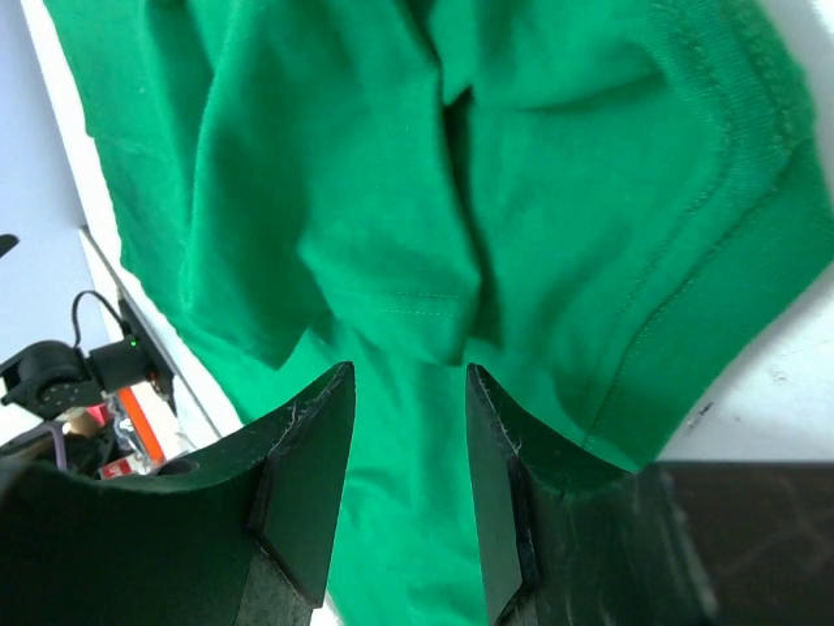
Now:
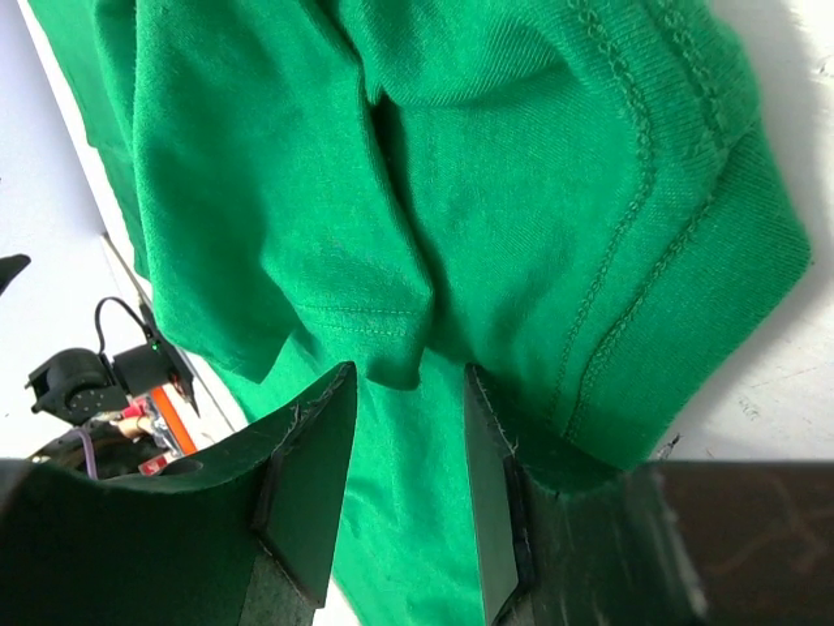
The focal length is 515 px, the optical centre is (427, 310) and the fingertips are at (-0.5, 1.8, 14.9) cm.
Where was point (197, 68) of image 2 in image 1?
[282, 61]
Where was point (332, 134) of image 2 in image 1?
[398, 131]
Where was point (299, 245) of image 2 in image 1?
[343, 234]
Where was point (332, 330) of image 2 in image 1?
[377, 312]
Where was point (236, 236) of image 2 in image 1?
[277, 224]
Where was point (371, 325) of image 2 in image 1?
[419, 307]
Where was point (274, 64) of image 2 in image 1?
[352, 64]
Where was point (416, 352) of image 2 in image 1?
[462, 332]
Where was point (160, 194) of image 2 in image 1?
[219, 178]
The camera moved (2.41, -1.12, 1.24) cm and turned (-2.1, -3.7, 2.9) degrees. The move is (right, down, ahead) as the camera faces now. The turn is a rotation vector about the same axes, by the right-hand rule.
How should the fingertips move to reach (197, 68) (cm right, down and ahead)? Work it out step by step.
Same point in image 1: (282, 61)
Lens distortion: small
Corrected for the turn = (282, 61) rotated by (2.1, 3.7, -2.9) degrees = (302, 49)
Parallax in x = 302 - 197 = 105 px
Pixels from centre = 302 - 427 = -125 px
Depth = (focal length * move right - pixels from centre * move ahead) / parallax = (515 * 2.41 - (-125) * 1.24) / 105 = (1241.15 - (-155)) / 105 = 1396.15 / 105 = 13.3 cm
Right of the camera = (x - centre x) * depth / focal length = (197 - 427) * 13.3 / 515 = -5.9 cm
Down from the camera = (y - centre y) * depth / focal length = (68 - 310) * 13.3 / 515 = -6.2 cm
Offset = (right, down, depth) - fingertips = (-5.9, -6.2, 13.3) - (-0.5, 1.8, 14.9) = (-5.4, -8.0, -1.6) cm
Would the fingertips close on that exact spot? no
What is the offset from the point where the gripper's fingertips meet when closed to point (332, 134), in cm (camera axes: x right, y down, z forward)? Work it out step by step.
Same point in image 1: (398, 131)
Lens distortion: small
Corrected for the turn = (398, 131) rotated by (2.1, 3.7, -2.9) degrees = (422, 111)
Parallax in x = 422 - 332 = 90 px
Pixels from centre = 422 - 427 = -5 px
Depth = (focal length * move right - pixels from centre * move ahead) / parallax = (515 * 2.41 - (-5) * 1.24) / 90 = (1241.15 - (-6.2)) / 90 = 1247.35 / 90 = 13.9 cm
Right of the camera = (x - centre x) * depth / focal length = (332 - 427) * 13.9 / 515 = -2.6 cm
Down from the camera = (y - centre y) * depth / focal length = (134 - 310) * 13.9 / 515 = -4.8 cm
Offset = (right, down, depth) - fingertips = (-2.6, -4.8, 13.9) - (-0.5, 1.8, 14.9) = (-2.1, -6.6, -1.0) cm
Would the fingertips close on that exact spot? no
